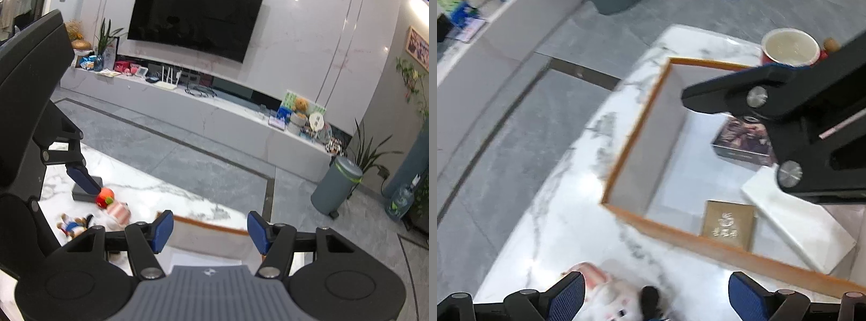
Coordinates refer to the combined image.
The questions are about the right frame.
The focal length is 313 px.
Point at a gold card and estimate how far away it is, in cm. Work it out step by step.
Position in the image: (728, 224)
Edges: (702, 220), (753, 229)
Size in pixels = √((753 − 702)² + (229 − 220)²) = 52 px
True size ≈ 5.3 cm
Depth = focal length × true size ÷ size in pixels = 313 × 5.3 ÷ 52 = 31.9 cm
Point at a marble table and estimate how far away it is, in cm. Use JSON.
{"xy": [571, 191], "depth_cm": 44.5}
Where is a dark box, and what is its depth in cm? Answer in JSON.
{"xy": [739, 142], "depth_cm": 34.4}
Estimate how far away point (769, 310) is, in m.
0.100
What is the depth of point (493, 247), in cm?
100.9
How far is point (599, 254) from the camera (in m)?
0.395
